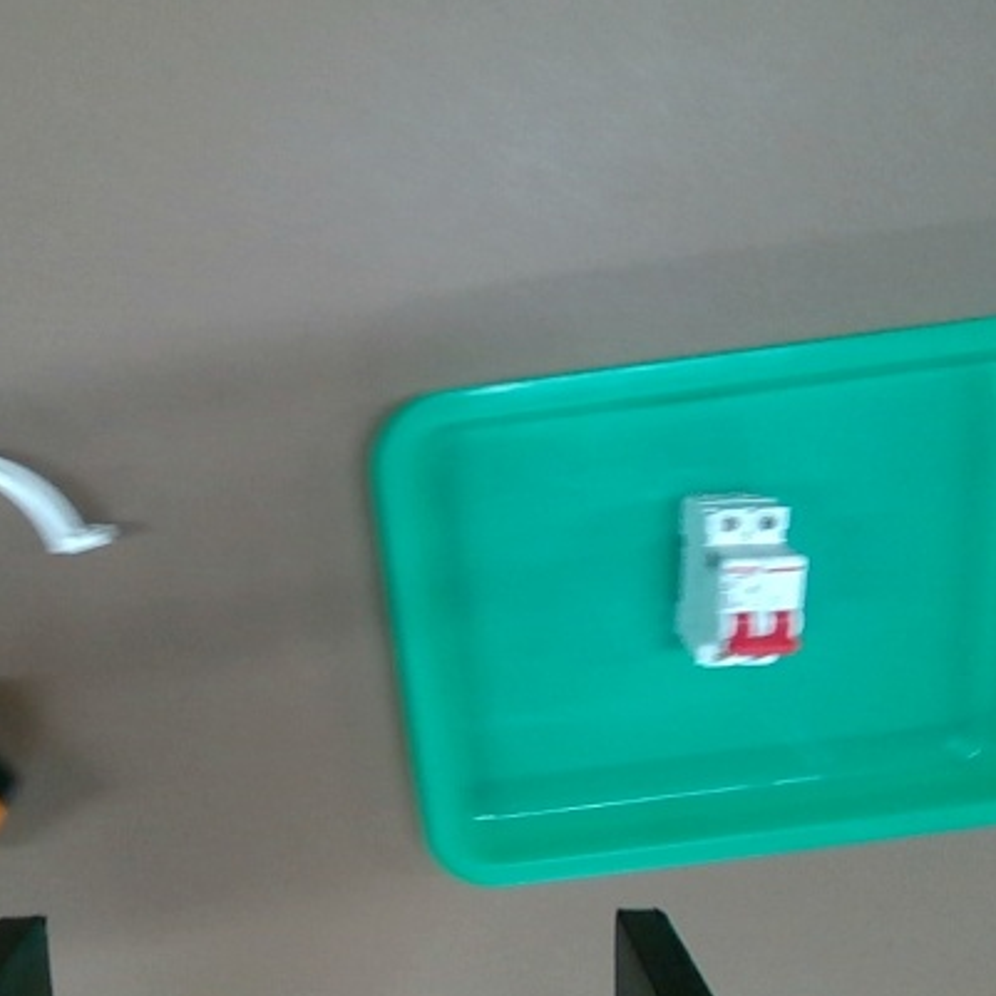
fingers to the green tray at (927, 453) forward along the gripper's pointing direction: 31.6 centimetres
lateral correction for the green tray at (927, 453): right
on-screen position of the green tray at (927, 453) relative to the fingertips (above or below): above
